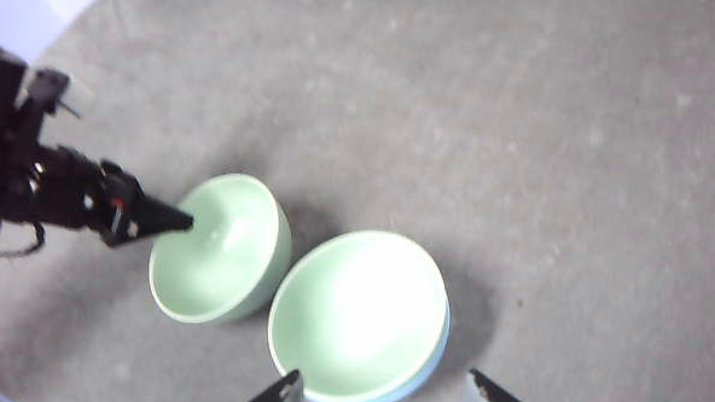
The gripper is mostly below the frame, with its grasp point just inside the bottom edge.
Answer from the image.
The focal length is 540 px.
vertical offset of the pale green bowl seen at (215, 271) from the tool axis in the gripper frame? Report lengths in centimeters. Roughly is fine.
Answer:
The up/down move of the end effector in its own frame that lines it up with the pale green bowl seen at (215, 271) is 11 cm down.
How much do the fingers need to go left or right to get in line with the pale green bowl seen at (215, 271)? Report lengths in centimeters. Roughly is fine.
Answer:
For the pale green bowl seen at (215, 271): 16 cm to the left.
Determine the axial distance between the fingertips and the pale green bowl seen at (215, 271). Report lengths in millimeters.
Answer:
Close to 362 mm.
